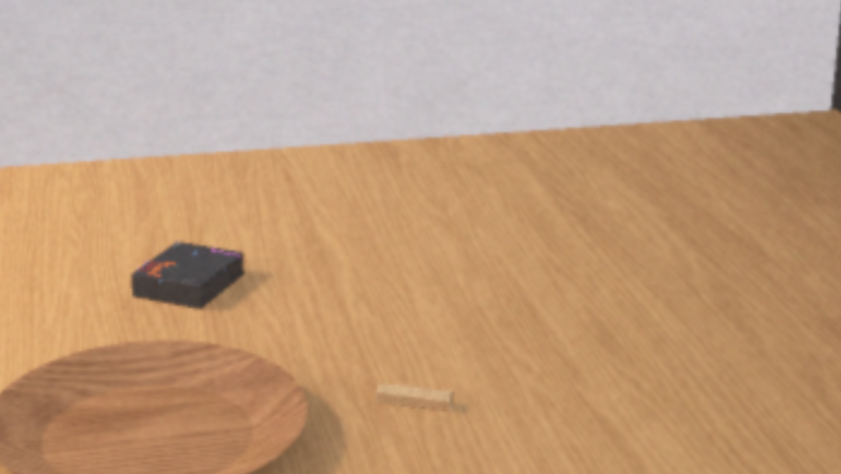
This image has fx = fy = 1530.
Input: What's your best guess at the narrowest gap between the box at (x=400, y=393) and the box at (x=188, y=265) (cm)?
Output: 21cm.
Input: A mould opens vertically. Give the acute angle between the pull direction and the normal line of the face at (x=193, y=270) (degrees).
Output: 1°.
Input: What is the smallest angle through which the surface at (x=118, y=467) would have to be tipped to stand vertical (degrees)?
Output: 90°.
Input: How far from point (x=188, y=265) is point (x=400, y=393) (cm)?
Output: 28cm.
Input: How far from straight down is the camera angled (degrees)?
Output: 68°.
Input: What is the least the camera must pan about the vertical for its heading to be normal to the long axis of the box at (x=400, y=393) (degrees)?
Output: 12°.
